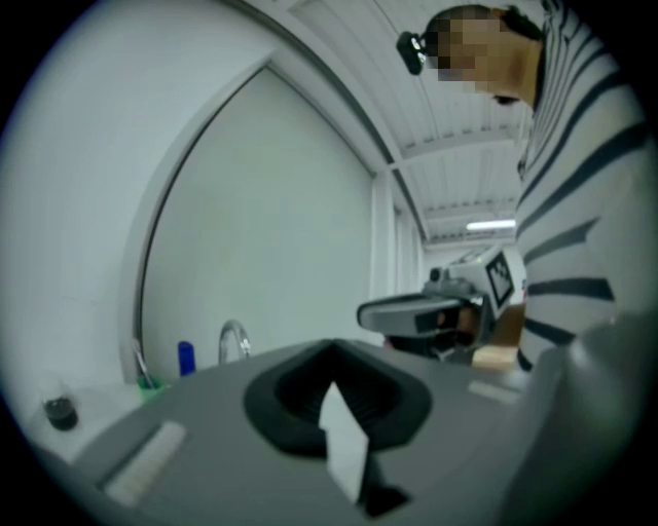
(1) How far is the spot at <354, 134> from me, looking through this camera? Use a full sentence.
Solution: The spot at <354, 134> has a depth from the camera of 1.22 metres.
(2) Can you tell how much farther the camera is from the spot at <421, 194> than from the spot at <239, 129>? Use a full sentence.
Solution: Seen from the camera, the spot at <421, 194> lies further off than the spot at <239, 129> by about 1.80 metres.
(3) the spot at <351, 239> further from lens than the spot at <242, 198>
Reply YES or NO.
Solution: YES
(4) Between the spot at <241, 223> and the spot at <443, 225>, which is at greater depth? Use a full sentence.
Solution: Of the pair the spot at <241, 223> and the spot at <443, 225>, the one farther out is the spot at <443, 225>.
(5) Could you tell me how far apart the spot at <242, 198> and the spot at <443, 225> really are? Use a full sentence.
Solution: The real-world distance between the spot at <242, 198> and the spot at <443, 225> is approximately 4.00 metres.
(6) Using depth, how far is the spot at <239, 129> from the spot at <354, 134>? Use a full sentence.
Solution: Measured point to point, the spot at <239, 129> and the spot at <354, 134> are 1.12 metres apart.
